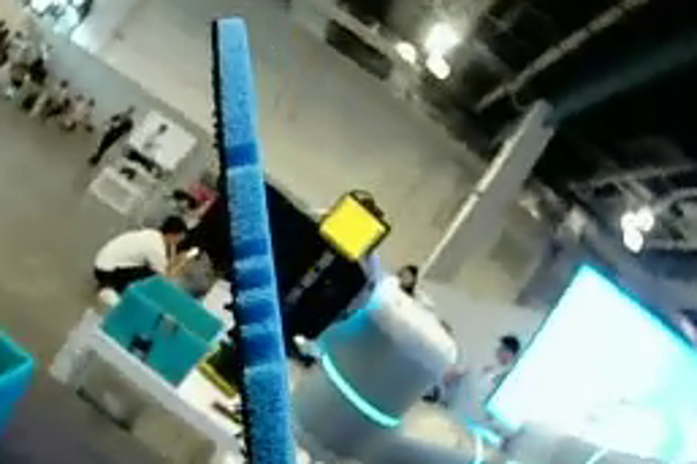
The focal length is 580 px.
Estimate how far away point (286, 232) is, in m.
0.37
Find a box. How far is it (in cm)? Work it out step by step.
Pixel: (158, 321)
Endpoints: (122, 294), (202, 355)
Apparent size = sqrt((202 - 122)^2 + (355 - 294)^2) = 101 px
Actual size: about 28.3 cm
Depth = focal length * actual size / apparent size = 580 * 28.3 / 101 = 162.5 cm
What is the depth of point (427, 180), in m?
8.22
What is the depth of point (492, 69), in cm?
763.9
